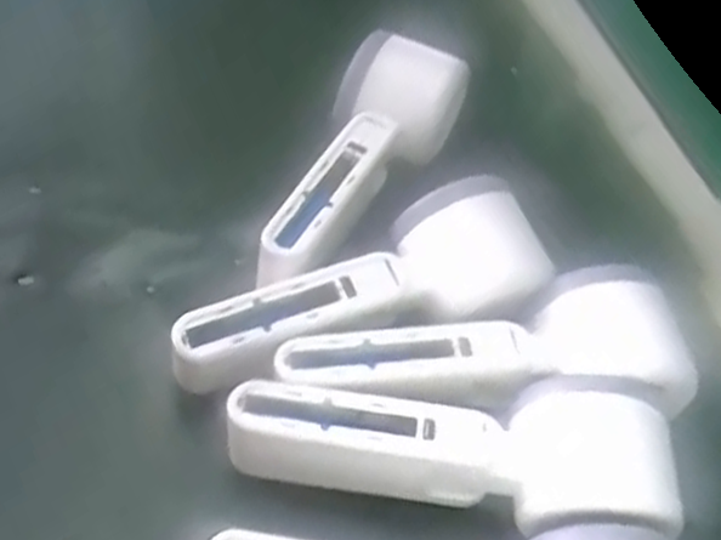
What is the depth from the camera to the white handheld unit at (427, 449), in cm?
36.0
